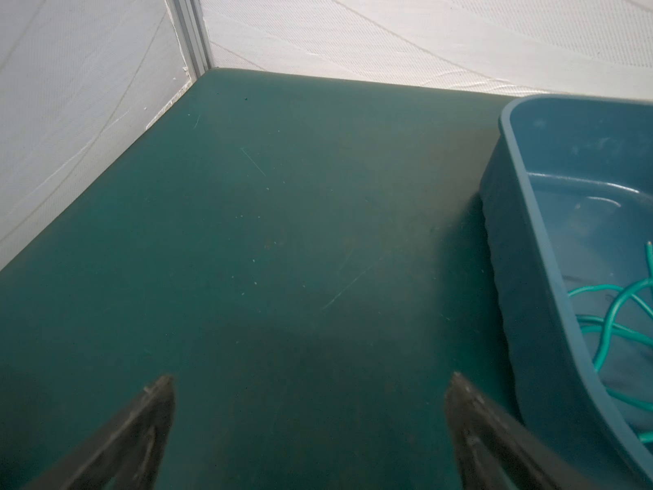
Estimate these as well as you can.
The distance from the camera to the point at (160, 140) is 11.4in.
The distance from the camera to the point at (176, 18) comes out to 13.8in.
The distance separating the point at (187, 179) and the point at (152, 139) is roughly 3.5in.
The estimated distance from the point at (176, 18) to the point at (160, 140) is 7.5in.
For the point at (187, 179) versus the point at (244, 97), the deeper object is the point at (244, 97).
Relative to the camera, the point at (360, 191) sits at a depth of 9.8in.
